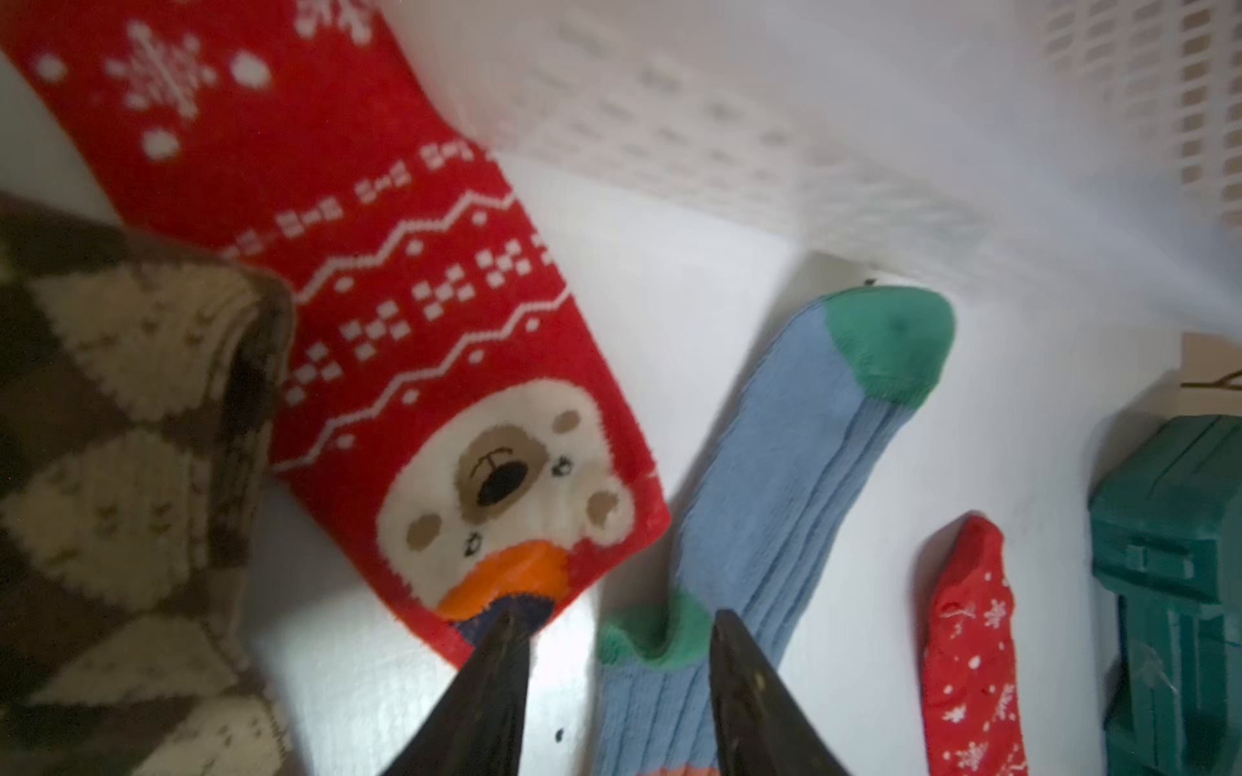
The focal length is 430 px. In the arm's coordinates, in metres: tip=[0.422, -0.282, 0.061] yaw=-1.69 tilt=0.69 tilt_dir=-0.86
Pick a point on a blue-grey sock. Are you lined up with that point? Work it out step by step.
Blue-grey sock: pixel (847, 373)
Going straight down, the gripper lands at: (573, 585)
Error right in the picture ≈ 0.119 m
Error up in the picture ≈ 0.055 m
Picture right, in the arm's axes = (cos(yaw), sin(yaw)) = (cos(-1.69), sin(-1.69)) = (-0.119, -0.993)
Picture up, in the arm's axes = (-sin(yaw), cos(yaw)) = (0.993, -0.119)
Move = error right × picture right + error up × picture up = 0.119 × (-0.119, -0.993) + 0.055 × (0.993, -0.119) = (0.040, -0.125) m
New position = tip + move = (0.422, -0.282) + (0.040, -0.125) = (0.462, -0.407) m
Distance to move = √(0.040² + (-0.125)²) = 0.131 m
Lined up (within 0.02 m)? 0.131 ≥ 0.02, so no
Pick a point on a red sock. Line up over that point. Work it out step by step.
Red sock: pixel (261, 136)
Going straight down, the gripper lands at: (573, 585)
Error right in the picture ≈ -0.068 m
Error up in the picture ≈ 0.100 m
Picture right, in the arm's axes = (cos(yaw), sin(yaw)) = (cos(-1.69), sin(-1.69)) = (-0.119, -0.993)
Picture up, in the arm's axes = (-sin(yaw), cos(yaw)) = (0.993, -0.119)
Move = error right × picture right + error up × picture up = -0.068 × (-0.119, -0.993) + 0.100 × (0.993, -0.119) = (0.107, 0.056) m
New position = tip + move = (0.422, -0.282) + (0.107, 0.056) = (0.529, -0.226) m
Distance to move = √(0.107² + 0.056²) = 0.121 m
Lined up before moving (within 0.02 m)? 0.121 ≥ 0.02, so no
